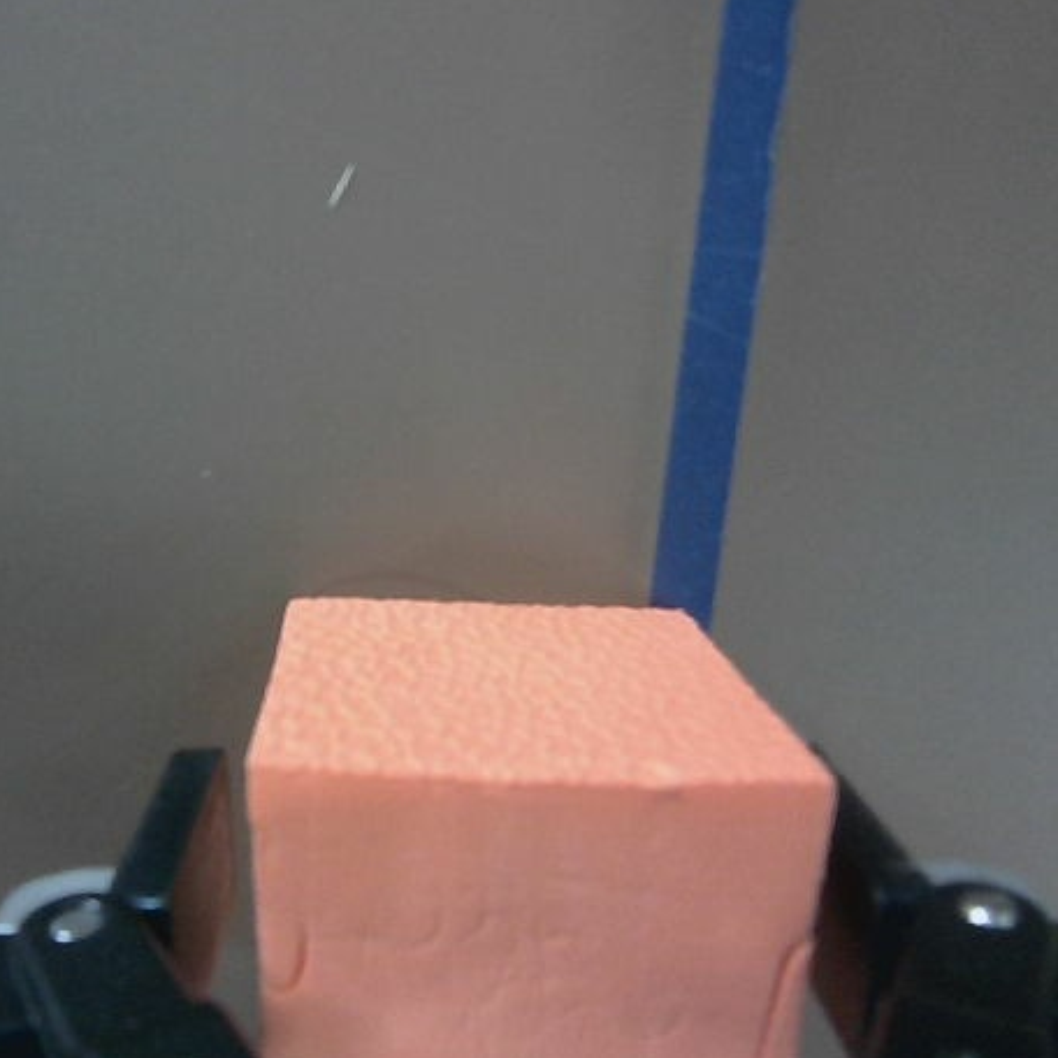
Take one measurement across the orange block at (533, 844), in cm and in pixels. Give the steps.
Actual span ≈ 5.9 cm
Endpoints: (254, 844), (824, 844)
Span in pixels = 824 - 254 = 570 px
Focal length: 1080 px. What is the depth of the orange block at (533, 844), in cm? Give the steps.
Depth = focal length × actual span / span in pixels = 1080 × 5.9 / 570 = 11.2 cm
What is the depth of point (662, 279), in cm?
16.1
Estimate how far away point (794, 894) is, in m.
0.112
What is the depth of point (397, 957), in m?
0.113
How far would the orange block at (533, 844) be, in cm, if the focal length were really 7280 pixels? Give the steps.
Depth = focal length × actual span / span in pixels = 7280 × 5.9 / 570 = 75.4 cm
